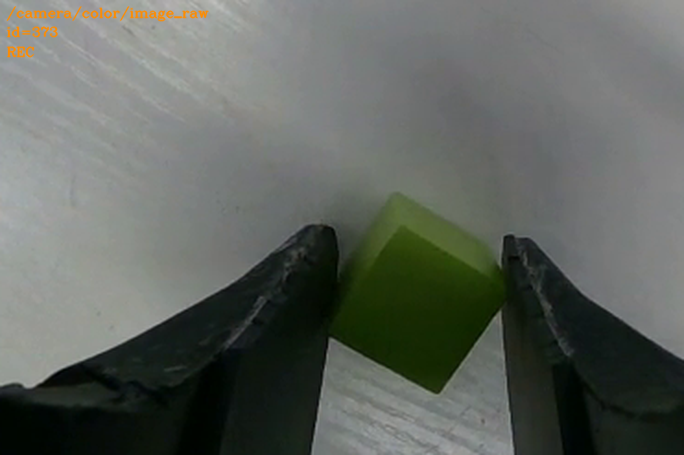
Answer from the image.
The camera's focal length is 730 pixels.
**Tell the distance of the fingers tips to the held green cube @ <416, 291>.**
Estimated at 18 millimeters.

